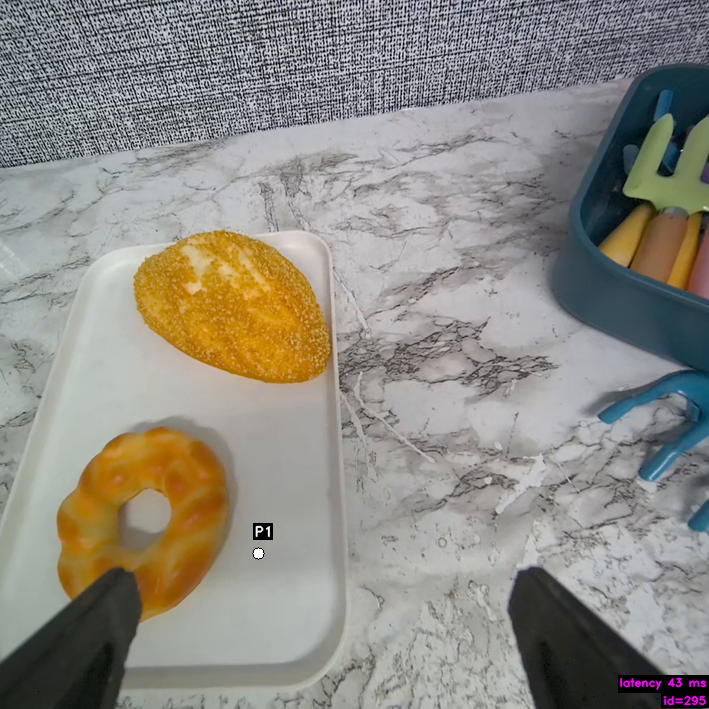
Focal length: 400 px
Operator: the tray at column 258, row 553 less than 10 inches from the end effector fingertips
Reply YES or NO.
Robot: YES
